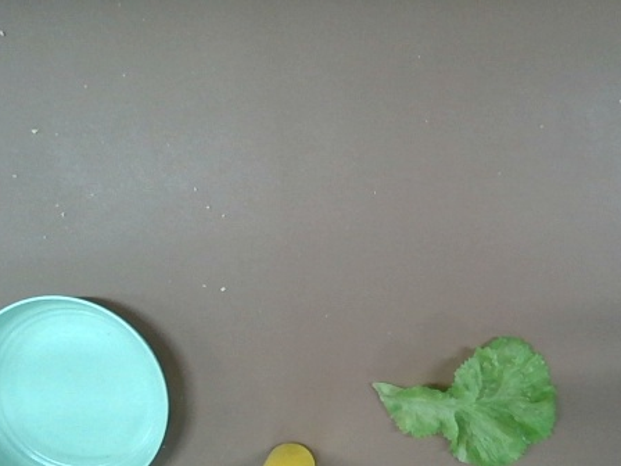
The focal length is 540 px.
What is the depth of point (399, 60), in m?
0.48
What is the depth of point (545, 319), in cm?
50.4
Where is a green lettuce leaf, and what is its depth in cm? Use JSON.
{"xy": [495, 409], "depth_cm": 50.5}
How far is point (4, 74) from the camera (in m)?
0.48
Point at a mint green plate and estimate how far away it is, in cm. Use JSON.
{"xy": [61, 386], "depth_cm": 51.6}
